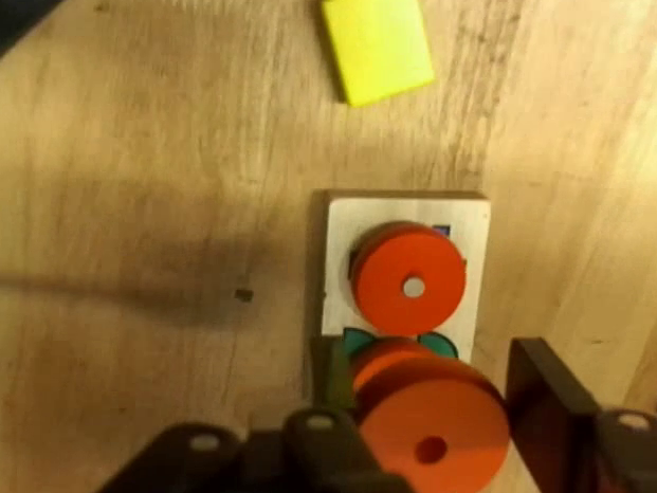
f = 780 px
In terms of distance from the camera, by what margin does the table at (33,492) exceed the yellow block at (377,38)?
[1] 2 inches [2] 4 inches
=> [1] 2 inches
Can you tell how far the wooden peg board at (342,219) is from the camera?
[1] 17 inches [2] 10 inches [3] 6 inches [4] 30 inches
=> [2] 10 inches
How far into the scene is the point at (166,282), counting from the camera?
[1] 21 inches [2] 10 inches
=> [2] 10 inches
